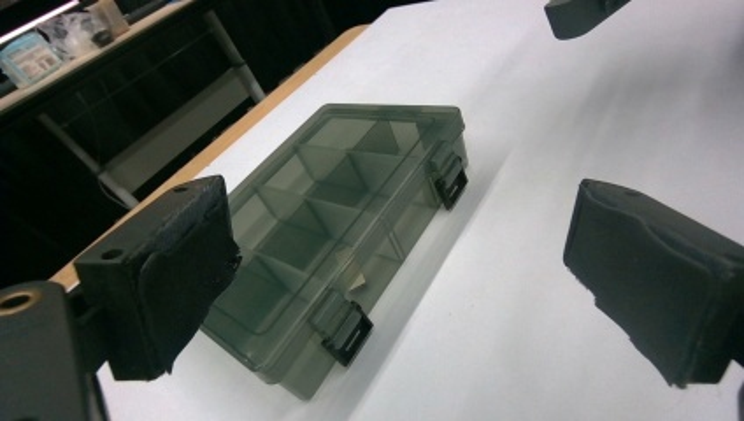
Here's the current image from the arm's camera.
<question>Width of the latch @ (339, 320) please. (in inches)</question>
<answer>My estimate is 1.0 inches.</answer>
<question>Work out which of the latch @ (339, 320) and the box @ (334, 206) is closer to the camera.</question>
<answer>I'd say the latch.</answer>
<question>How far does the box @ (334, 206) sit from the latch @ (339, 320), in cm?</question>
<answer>Just about 7.3 centimetres.</answer>
